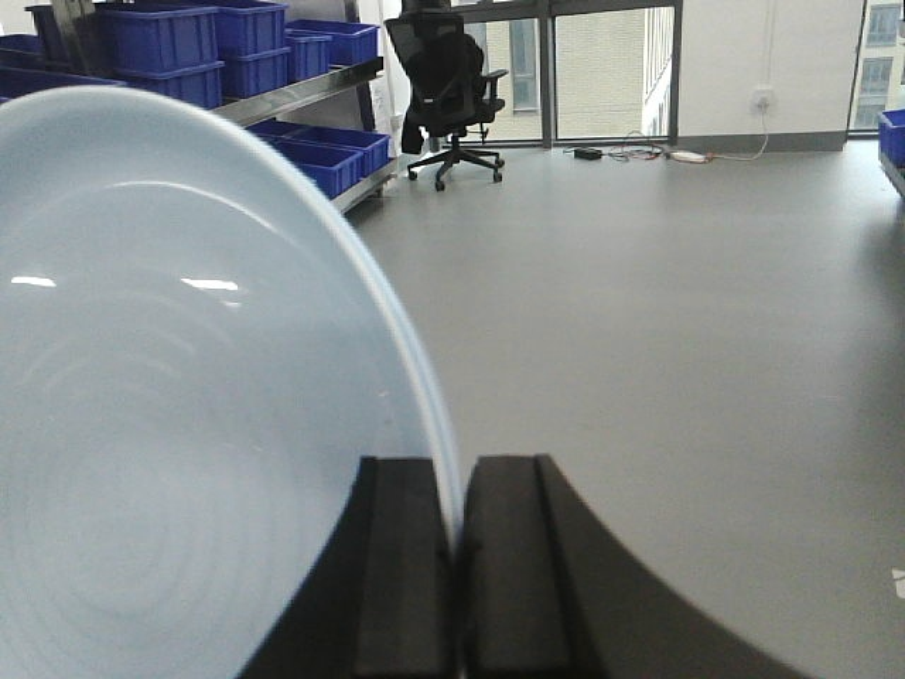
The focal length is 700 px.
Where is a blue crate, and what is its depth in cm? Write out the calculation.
Pixel: (152, 38)
Opposite edges: (101, 38), (214, 38)
Size in the image = 214 - 101 = 113 px
True size ≈ 35.4 cm
Distance from the camera = focal length · true size / size in the image = 700 · 35.4 / 113 = 219.3 cm
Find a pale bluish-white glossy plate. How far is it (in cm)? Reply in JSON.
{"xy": [208, 345], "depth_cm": 16.1}
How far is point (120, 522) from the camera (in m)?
0.17
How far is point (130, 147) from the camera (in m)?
0.16
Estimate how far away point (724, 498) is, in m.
1.52
